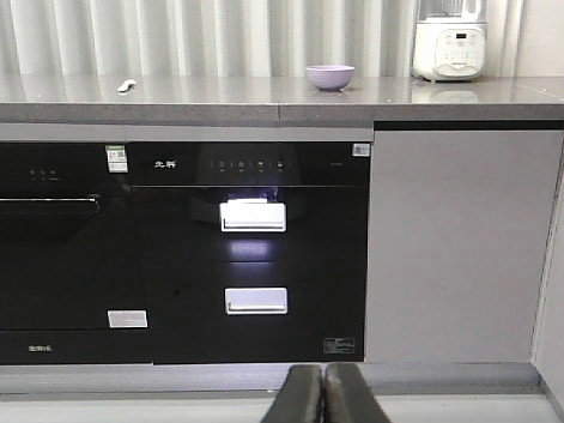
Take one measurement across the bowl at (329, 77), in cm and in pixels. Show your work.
Actual span ~ 11.3 cm
Endpoints: (308, 77), (351, 77)
Span in pixels = 351 - 308 = 43 px
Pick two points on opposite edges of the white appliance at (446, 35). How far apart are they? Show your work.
Actual span ~ 20.4 cm
Endpoints: (416, 35), (485, 35)
Span in pixels = 485 - 416 = 69 px
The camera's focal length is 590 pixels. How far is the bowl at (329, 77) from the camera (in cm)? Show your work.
Distance = focal length * actual span / span in pixels = 590 * 11.3 / 43 = 155.0 cm
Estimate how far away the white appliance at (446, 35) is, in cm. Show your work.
Distance = focal length * actual span / span in pixels = 590 * 20.4 / 69 = 174.4 cm
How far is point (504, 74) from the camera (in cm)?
193.8
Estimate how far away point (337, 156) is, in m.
1.429
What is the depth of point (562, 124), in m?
1.401
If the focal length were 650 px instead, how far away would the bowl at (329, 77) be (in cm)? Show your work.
Distance = focal length * actual span / span in pixels = 650 * 11.3 / 43 = 170.8 cm
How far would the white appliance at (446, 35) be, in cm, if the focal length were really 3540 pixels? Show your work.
Distance = focal length * actual span / span in pixels = 3540 * 20.4 / 69 = 1046.6 cm
